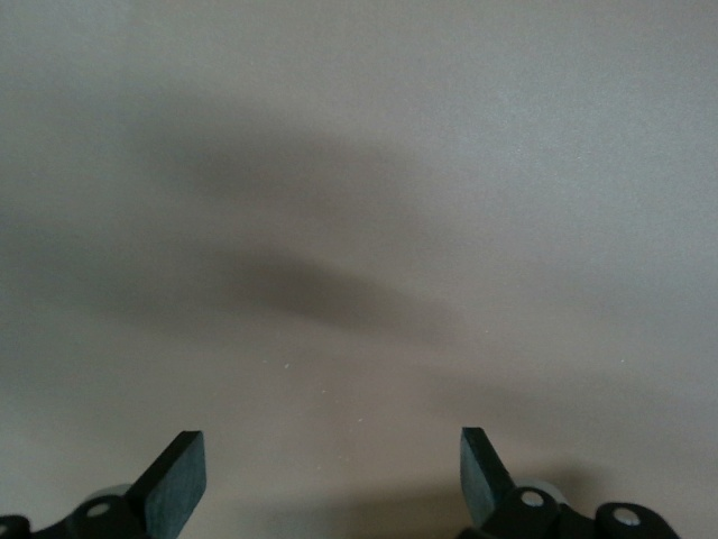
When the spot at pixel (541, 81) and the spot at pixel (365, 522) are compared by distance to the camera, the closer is the spot at pixel (541, 81).
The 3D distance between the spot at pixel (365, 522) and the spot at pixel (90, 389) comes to 23 centimeters.
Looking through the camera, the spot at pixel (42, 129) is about 25 centimeters away.
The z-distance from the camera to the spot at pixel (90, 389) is 31 centimeters.
